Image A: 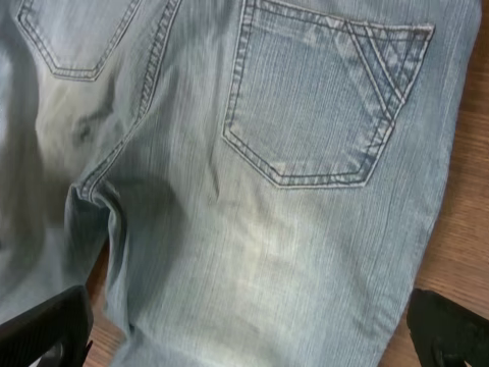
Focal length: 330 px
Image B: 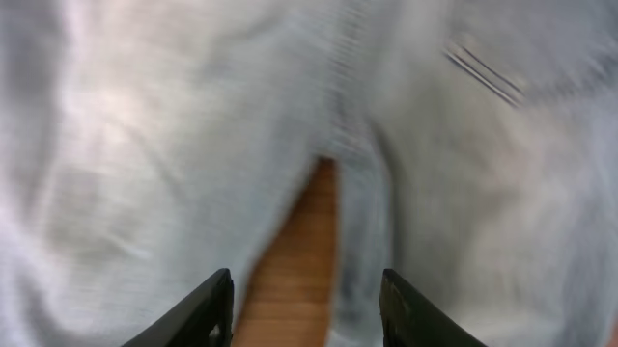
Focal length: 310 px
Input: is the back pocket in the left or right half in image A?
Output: right
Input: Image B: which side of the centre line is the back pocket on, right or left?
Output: right
